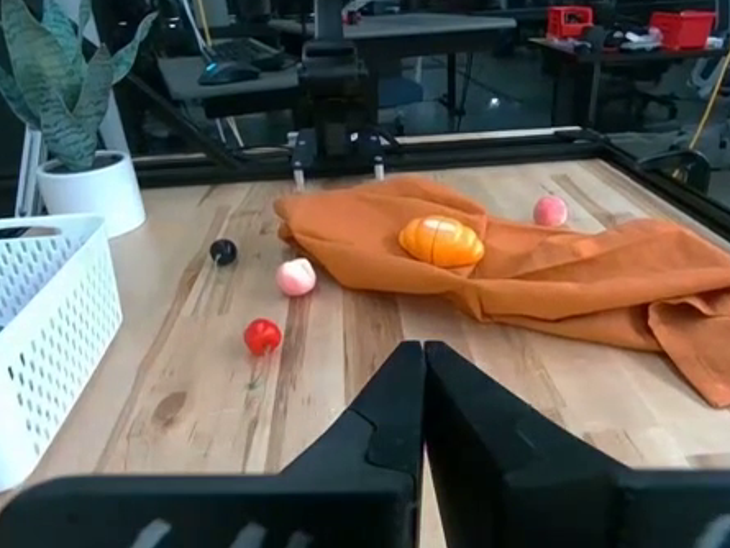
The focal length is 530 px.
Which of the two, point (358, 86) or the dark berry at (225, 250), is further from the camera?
Looking at point (358, 86) and the dark berry at (225, 250), the one further back is point (358, 86).
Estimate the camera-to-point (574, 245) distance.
Looking through the camera, point (574, 245) is about 423 millimetres away.
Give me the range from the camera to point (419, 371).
The distance from the camera to point (419, 371) is 89 millimetres.
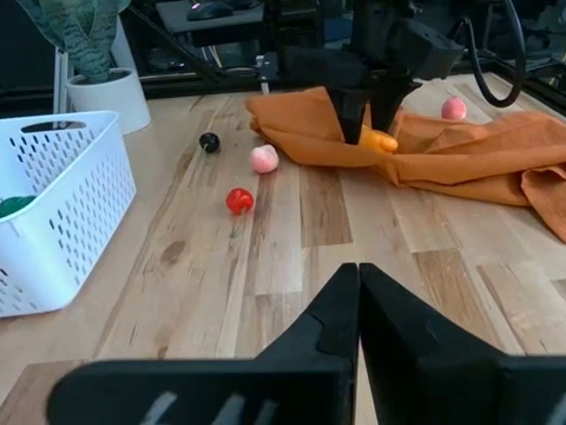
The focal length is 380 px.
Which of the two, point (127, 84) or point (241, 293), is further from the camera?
Looking at point (127, 84) and point (241, 293), the one further back is point (127, 84).
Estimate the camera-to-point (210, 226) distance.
Looking through the camera, point (210, 226) is about 366 millimetres away.
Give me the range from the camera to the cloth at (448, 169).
The distance from the camera to the cloth at (448, 169) is 344 millimetres.
